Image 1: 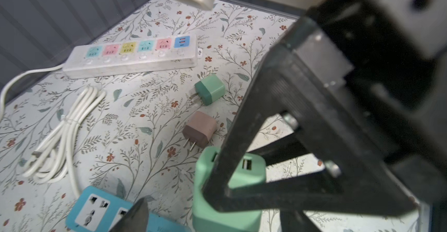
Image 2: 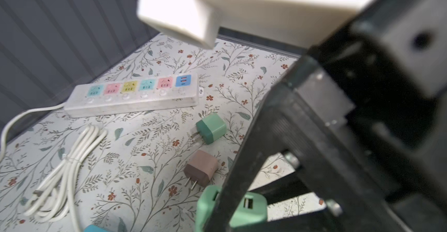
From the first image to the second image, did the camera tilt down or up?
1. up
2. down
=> 1
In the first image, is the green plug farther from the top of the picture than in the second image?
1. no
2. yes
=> 1
